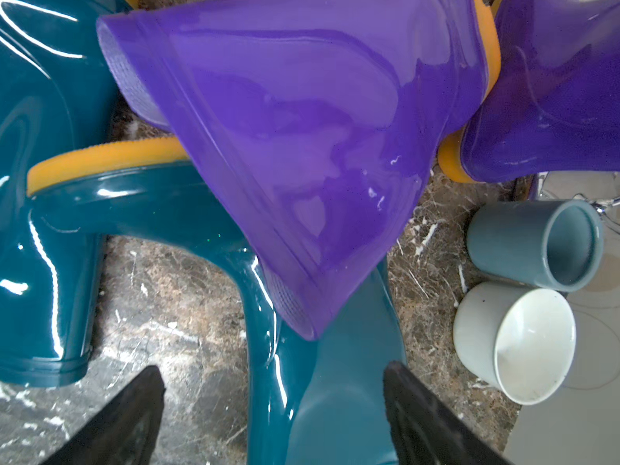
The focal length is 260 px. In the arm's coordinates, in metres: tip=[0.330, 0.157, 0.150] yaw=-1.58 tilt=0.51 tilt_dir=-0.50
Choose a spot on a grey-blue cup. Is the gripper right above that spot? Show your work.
Grey-blue cup: pixel (533, 242)
Where the gripper would land: (232, 287)
Gap right in the image: about 0.253 m
Gap up in the image: about 0.039 m
Image right, in the arm's axes = (cos(yaw), sin(yaw)) = (cos(-1.58), sin(-1.58)) = (-0.009, -1.000)
Image up, in the arm's axes = (-sin(yaw), cos(yaw)) = (1.000, -0.009)
Move = gap right * image right + gap up * image up = 0.253 * (-0.009, -1.000) + 0.039 * (1.000, -0.009) = (0.037, -0.253) m
Target = tip + move = (0.330, 0.157) + (0.037, -0.253) = (0.367, -0.096) m
Length of the move = sqrt(0.037^2 + (-0.253)^2) = 0.256 m
Lined up (within 0.02 m)? 0.256 >= 0.02, so no
